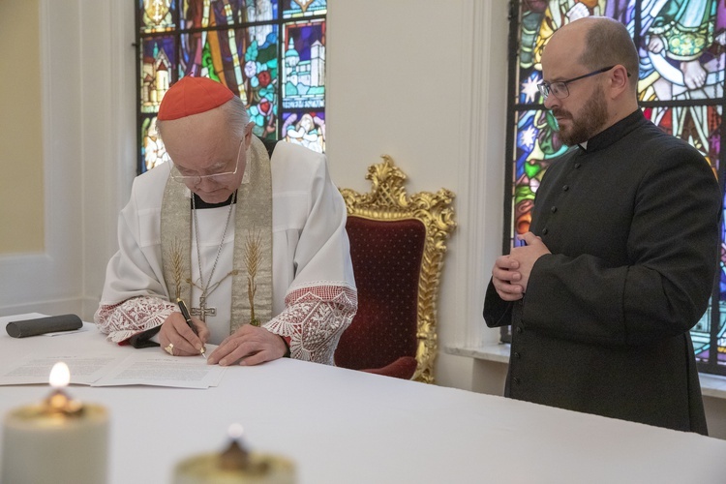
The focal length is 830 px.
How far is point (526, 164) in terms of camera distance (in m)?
4.67

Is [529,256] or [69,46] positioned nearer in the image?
[529,256]

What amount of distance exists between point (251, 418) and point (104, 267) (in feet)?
15.2

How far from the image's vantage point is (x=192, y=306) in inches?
122

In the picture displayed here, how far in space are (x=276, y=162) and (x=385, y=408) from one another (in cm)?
148

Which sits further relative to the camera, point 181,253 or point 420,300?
point 420,300

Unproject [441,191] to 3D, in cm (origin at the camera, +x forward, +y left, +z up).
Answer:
(461, -44, 28)

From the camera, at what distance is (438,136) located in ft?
15.3

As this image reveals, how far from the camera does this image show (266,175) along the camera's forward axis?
3.22 meters

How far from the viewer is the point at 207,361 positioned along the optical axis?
2.55 metres

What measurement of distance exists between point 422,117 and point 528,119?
23.2 inches

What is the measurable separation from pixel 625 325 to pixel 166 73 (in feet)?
15.3

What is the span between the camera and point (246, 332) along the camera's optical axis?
2.60 meters

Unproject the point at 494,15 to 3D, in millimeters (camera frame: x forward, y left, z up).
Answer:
(4551, -716, 1238)

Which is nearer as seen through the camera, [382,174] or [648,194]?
[648,194]

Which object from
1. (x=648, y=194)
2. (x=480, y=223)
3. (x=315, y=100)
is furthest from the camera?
(x=315, y=100)

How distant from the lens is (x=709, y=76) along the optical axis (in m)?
4.10

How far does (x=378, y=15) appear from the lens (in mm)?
4836

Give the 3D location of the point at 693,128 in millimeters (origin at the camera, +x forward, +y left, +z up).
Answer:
(4137, -1639, 564)

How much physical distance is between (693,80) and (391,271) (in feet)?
5.95

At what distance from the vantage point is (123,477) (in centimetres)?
154

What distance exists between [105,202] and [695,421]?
15.7ft

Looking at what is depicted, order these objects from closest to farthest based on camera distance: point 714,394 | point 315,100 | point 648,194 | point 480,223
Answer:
point 648,194 → point 714,394 → point 480,223 → point 315,100
